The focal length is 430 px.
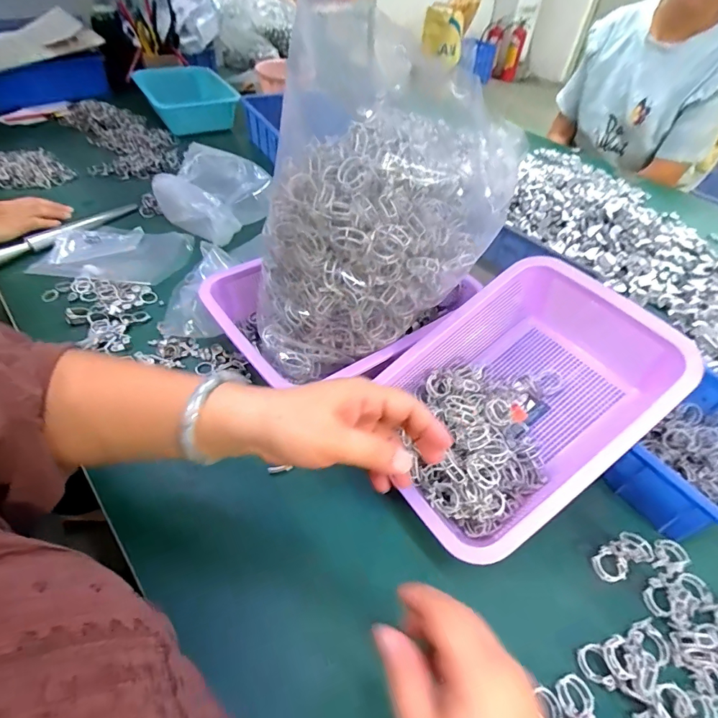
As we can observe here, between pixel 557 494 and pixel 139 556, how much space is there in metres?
0.363

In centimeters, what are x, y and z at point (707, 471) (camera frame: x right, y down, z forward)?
(33.6, 10.9, 41.1)

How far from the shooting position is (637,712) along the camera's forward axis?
0.309 meters

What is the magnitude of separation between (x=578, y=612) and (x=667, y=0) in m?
1.225

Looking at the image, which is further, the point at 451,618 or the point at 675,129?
the point at 675,129

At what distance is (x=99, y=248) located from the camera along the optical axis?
0.625 meters

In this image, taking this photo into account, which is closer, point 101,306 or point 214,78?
point 101,306

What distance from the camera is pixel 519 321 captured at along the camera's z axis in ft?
1.563

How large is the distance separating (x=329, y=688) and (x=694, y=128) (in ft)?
4.086

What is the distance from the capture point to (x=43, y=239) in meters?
0.610

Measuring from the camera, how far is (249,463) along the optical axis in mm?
423

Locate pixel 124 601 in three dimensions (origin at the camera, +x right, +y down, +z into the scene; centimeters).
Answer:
(-13.7, 14.1, 24.8)

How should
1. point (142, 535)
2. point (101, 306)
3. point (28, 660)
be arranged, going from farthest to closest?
point (101, 306) > point (142, 535) > point (28, 660)

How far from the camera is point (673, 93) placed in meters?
0.952

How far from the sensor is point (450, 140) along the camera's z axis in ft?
3.169

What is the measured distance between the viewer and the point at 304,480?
428mm

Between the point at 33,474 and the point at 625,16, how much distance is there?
141.2cm

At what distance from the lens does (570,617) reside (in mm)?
359

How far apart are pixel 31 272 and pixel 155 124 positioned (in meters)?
0.463

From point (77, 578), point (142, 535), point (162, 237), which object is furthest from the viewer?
point (162, 237)

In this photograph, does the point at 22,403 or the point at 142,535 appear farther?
the point at 142,535

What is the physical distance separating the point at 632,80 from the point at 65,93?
129.0 centimetres

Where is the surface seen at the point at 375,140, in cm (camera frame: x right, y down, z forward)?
(1.3, -17.5, 34.3)
